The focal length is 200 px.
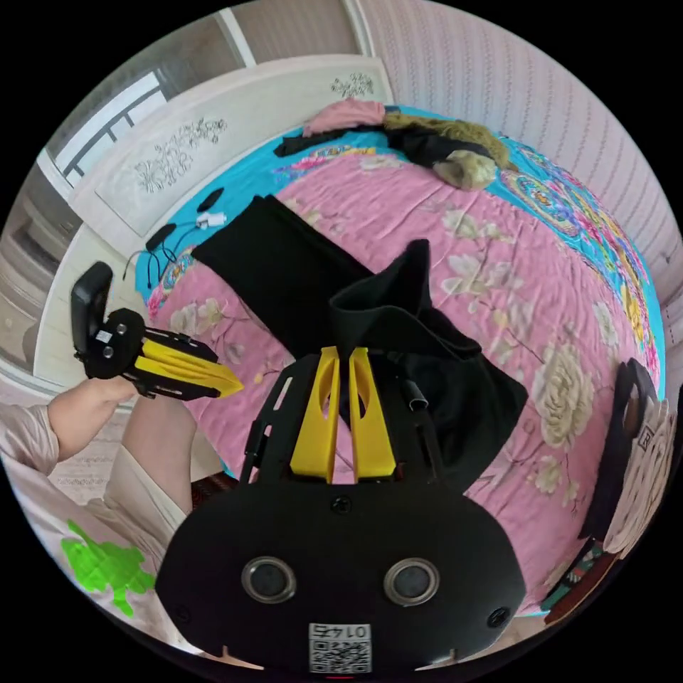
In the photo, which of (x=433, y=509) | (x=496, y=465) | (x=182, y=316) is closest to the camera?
(x=433, y=509)

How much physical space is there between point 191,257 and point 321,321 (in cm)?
46.0

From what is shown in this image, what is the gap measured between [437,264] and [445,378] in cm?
19.6

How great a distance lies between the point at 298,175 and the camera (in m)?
0.470

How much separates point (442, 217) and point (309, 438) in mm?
458

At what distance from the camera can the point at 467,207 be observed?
0.335 metres

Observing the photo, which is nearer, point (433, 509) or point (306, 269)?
point (433, 509)

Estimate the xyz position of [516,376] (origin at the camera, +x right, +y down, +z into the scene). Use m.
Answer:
(0.270, 0.043, 0.240)

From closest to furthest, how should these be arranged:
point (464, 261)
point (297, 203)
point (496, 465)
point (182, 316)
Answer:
point (496, 465), point (464, 261), point (182, 316), point (297, 203)

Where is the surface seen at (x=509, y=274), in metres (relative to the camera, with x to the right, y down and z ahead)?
(0.314, -0.141, 0.281)

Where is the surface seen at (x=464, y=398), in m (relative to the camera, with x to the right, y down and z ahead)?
(0.158, 0.063, 0.228)

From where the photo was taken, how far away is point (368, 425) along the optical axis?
0.073m

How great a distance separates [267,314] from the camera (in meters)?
0.310

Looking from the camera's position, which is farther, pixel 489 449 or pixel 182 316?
pixel 182 316

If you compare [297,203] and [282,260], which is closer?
[282,260]

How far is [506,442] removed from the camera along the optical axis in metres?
0.209

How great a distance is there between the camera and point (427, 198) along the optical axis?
354 mm

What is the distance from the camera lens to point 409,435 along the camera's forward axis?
0.068 meters

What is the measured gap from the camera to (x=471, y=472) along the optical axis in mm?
203

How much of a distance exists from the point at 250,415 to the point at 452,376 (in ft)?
0.969

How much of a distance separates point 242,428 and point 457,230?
526mm

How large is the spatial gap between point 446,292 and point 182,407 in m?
0.600

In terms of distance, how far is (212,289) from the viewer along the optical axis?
13.65 inches
